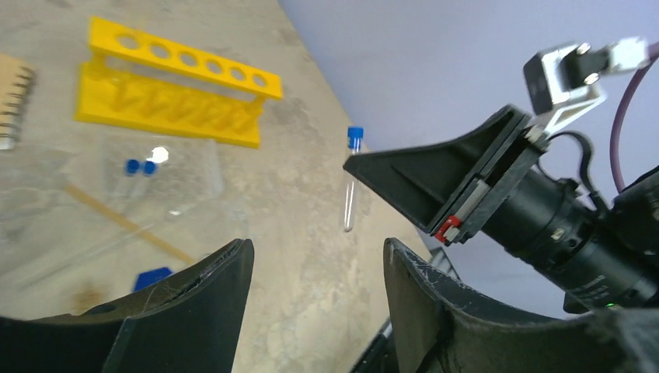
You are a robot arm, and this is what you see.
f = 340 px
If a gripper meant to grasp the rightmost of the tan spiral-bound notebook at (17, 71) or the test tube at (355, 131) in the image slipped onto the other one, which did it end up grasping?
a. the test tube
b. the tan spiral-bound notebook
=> b
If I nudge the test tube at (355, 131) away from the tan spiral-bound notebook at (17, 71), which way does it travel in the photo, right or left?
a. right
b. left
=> a
